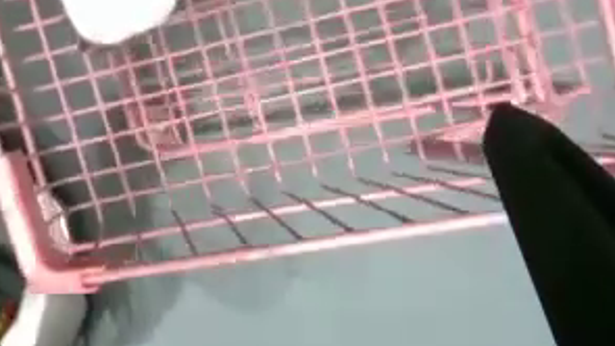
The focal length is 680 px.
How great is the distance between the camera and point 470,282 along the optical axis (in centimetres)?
107.3

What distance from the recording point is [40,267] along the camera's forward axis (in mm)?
354

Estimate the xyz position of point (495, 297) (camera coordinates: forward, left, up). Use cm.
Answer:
(108.1, -26.4, -18.2)

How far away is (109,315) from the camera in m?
1.04

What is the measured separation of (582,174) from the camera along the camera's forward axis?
0.13 m

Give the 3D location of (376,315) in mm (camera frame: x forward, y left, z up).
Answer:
(1076, -95, -216)

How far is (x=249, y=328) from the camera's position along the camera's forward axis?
1.06 m

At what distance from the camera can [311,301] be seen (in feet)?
3.49

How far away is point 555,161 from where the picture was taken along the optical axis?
0.431ft

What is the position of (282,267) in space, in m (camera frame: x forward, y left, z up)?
(1.044, 0.044, -0.144)

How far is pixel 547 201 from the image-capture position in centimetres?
12.9

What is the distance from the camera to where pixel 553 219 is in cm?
12.5
